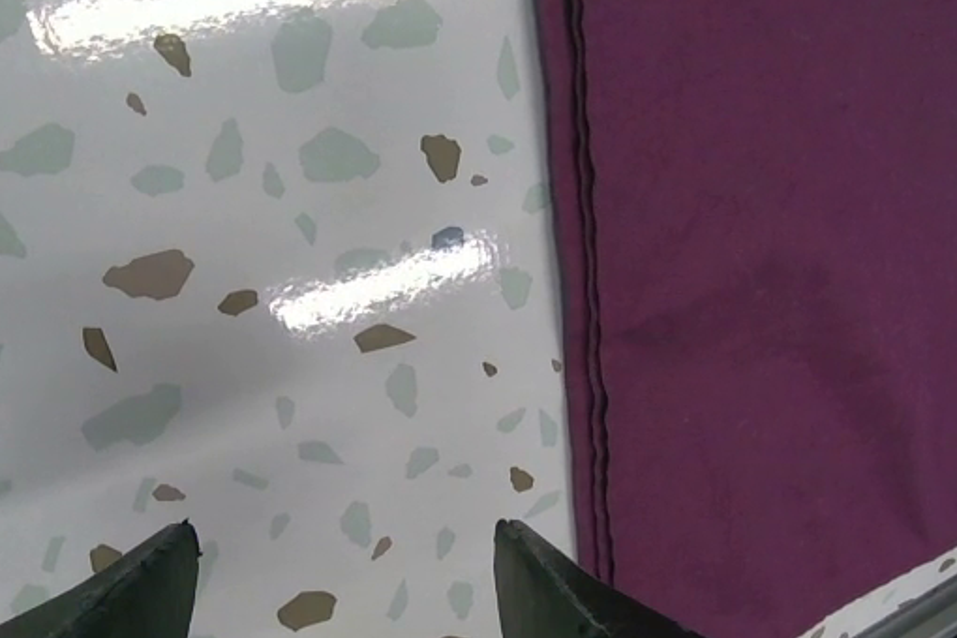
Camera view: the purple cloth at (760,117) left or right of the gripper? right
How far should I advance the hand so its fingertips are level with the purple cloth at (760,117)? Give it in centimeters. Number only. 14.1
